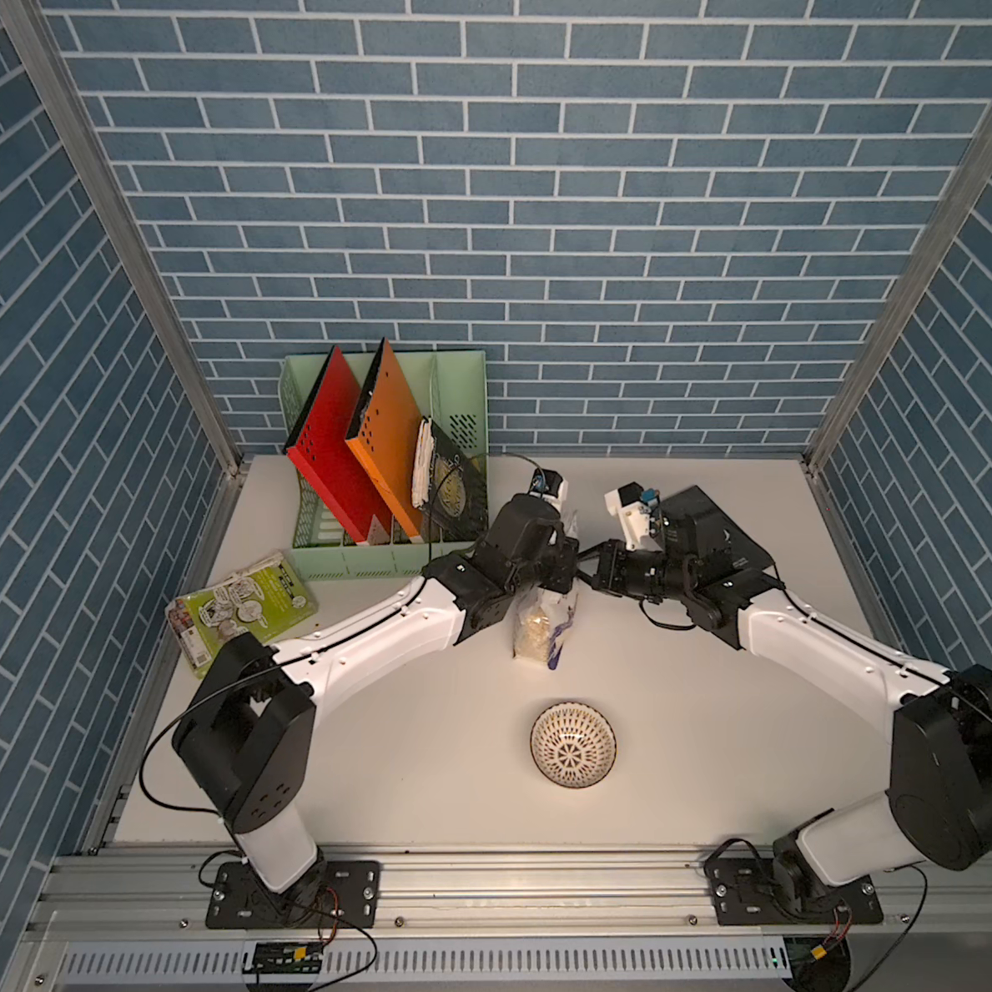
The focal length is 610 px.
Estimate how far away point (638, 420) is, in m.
1.204
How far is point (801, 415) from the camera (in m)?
1.202
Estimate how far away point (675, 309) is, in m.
1.016
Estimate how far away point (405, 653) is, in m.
0.552
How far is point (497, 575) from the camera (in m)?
0.648
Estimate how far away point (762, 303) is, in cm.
100.9
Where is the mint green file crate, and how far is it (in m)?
(447, 388), 1.056 m
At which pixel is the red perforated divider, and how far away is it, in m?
(316, 440), 0.865 m
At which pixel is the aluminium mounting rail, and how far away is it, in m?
(928, 897), 0.693 m
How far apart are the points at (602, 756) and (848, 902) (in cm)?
32.9
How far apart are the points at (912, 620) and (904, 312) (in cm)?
50.5
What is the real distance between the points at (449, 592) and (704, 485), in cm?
76.3
